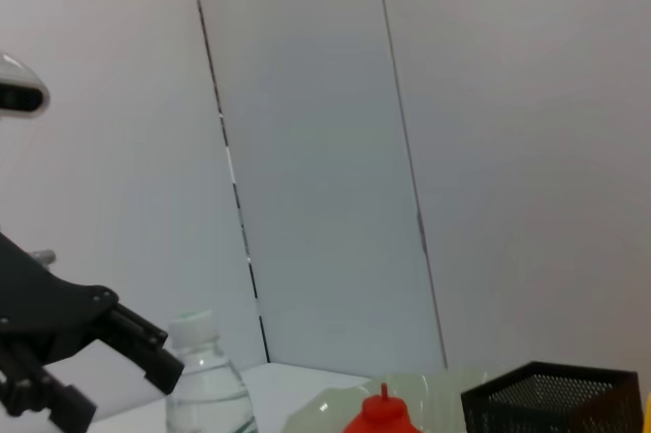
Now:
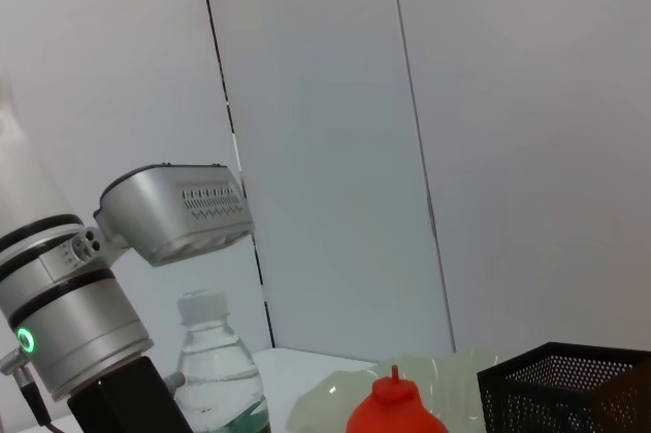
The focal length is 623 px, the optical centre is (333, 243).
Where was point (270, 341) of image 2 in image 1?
[265, 356]
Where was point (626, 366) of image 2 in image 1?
[606, 385]
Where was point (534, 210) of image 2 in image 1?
[521, 228]
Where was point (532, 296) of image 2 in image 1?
[520, 312]
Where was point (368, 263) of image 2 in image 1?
[360, 278]
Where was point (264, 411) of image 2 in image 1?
[254, 432]
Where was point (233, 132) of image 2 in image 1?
[227, 145]
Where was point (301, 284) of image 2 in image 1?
[294, 298]
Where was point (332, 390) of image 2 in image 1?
[323, 407]
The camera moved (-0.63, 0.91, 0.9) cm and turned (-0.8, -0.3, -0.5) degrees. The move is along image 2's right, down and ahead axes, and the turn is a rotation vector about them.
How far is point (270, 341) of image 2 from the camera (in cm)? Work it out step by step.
In image 1: (265, 356)
Lens distortion: small
With the camera's turn undone = (265, 356) rotated by (0.8, 0.3, 0.5) degrees = (268, 346)
Shift in y = 346 - 341 = 5 px, too small to triangulate
Depth ≈ 104.4 cm
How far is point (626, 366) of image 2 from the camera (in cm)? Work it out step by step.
In image 1: (606, 385)
Lens distortion: small
With the camera's turn undone = (606, 385) rotated by (0.8, 0.3, 0.5) degrees = (608, 379)
Shift in x = 608 - 626 = -18 px
Pixels from centre = 608 - 333 = 275 px
Depth = (focal length × move right - pixels from centre × move ahead) / shift = (623 × (-0.63) - 275 × 0.9) / (-18) = (-392.49 - 247.5) / (-18) = -639.99 / (-18) = 35.6 cm
